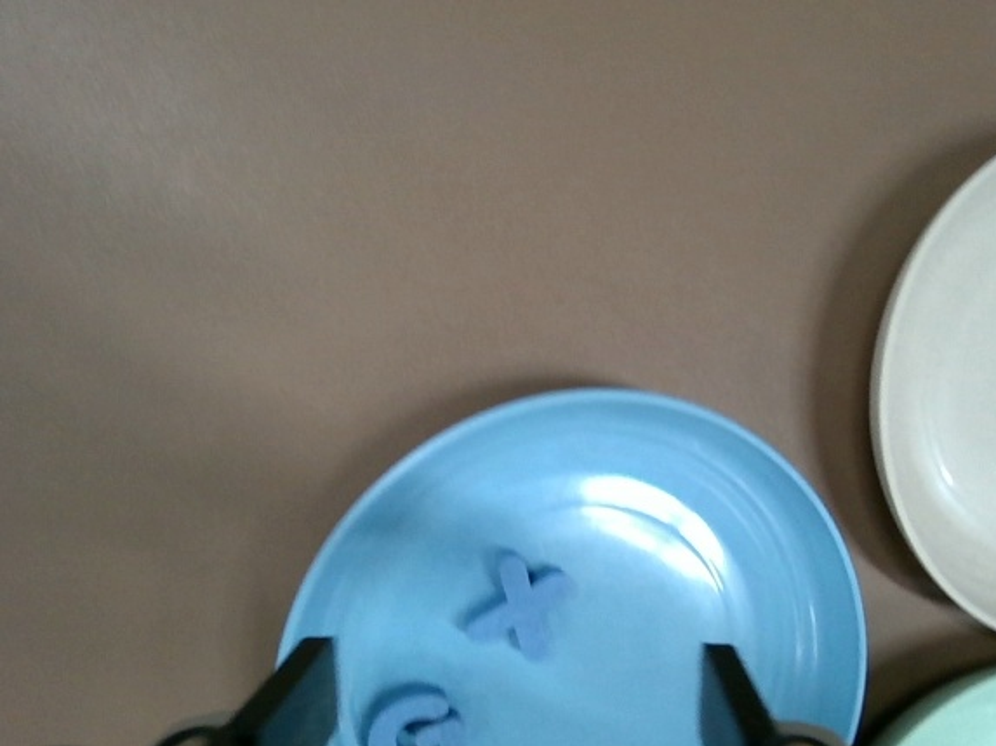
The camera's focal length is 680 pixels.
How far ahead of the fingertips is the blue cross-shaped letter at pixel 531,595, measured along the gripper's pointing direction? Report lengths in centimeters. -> 5.7
